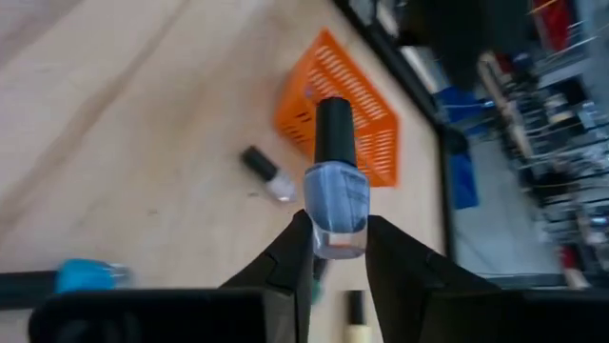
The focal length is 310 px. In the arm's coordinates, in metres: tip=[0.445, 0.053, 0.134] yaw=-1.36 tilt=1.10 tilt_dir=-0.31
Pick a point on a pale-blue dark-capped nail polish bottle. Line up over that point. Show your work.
Pale-blue dark-capped nail polish bottle: pixel (335, 194)
Going straight down, the gripper lands at: (175, 277)
Gap right in the image ≈ -0.011 m, ignoring height (the point only appears right of the landing spot because of the viewpoint)
Gap up in the image ≈ 0.005 m
Image right, in the arm's axes = (cos(yaw), sin(yaw)) = (cos(-1.36), sin(-1.36)) = (0.209, -0.978)
Image up, in the arm's axes = (-sin(yaw), cos(yaw)) = (0.978, 0.209)
Move = gap right × image right + gap up × image up = -0.011 × (0.209, -0.978) + 0.005 × (0.978, 0.209) = (0.003, 0.012) m
New position = tip + move = (0.445, 0.053) + (0.003, 0.012) = (0.448, 0.065) m
Distance to move = √(0.003² + 0.012²) = 0.012 m
Lined up before the move (within 0.02 m)? 0.012 < 0.02, so yes
